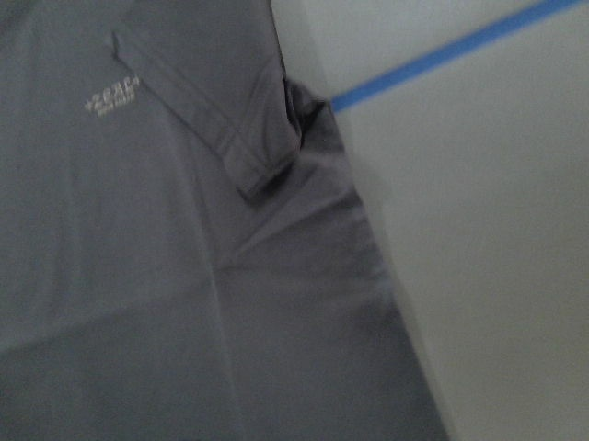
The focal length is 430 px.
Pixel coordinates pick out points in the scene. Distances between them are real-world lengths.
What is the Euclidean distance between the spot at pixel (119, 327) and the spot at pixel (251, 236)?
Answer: about 12.2 centimetres
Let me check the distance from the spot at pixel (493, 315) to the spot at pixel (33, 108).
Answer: about 36.1 centimetres
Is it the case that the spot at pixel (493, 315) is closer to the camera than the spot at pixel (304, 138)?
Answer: yes
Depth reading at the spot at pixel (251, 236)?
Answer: about 26.6 centimetres
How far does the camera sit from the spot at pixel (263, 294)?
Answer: about 26.3 centimetres
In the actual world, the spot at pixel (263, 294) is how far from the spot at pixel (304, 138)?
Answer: about 9.9 centimetres
